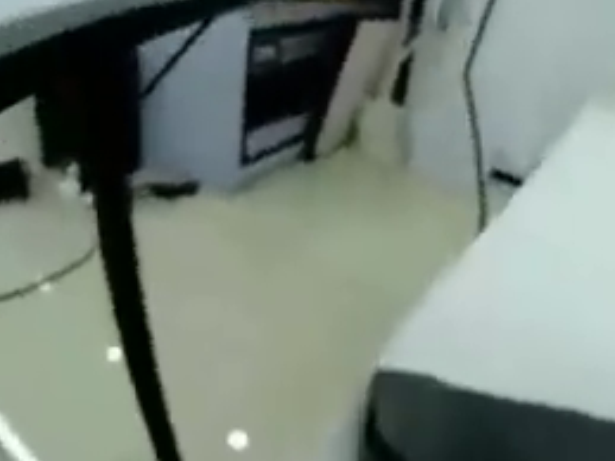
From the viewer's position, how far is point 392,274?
1715 mm

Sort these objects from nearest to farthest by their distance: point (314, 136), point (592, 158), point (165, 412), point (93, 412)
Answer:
point (592, 158) < point (165, 412) < point (93, 412) < point (314, 136)

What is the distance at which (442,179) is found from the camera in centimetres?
249.9

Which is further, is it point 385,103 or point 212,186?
point 385,103

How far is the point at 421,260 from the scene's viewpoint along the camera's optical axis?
1.81 m

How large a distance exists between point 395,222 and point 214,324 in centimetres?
92.6

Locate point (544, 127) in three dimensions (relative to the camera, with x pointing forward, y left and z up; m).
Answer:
(2.275, -1.135, 0.544)

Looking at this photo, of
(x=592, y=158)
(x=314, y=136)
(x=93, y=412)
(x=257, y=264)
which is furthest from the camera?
(x=314, y=136)

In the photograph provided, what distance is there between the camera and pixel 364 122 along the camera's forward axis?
253.6 centimetres

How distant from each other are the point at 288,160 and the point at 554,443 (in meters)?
2.20

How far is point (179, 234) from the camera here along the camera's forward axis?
6.070 ft

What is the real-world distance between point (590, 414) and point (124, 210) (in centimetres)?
37.3

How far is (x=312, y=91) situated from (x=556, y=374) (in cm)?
207.5

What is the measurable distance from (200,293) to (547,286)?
4.650ft

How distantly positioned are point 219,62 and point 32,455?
4.579 ft

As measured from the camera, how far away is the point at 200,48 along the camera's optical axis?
5.939 feet

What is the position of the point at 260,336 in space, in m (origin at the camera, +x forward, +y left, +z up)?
(1.408, 0.139, -0.290)

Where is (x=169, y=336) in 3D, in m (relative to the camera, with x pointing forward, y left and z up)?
(1.384, 0.400, -0.280)

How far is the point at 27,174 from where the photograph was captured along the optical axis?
2.21 meters

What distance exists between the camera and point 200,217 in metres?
1.96

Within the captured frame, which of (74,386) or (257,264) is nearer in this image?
(74,386)

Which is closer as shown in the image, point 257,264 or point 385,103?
point 257,264

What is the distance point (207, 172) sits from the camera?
203.5 cm
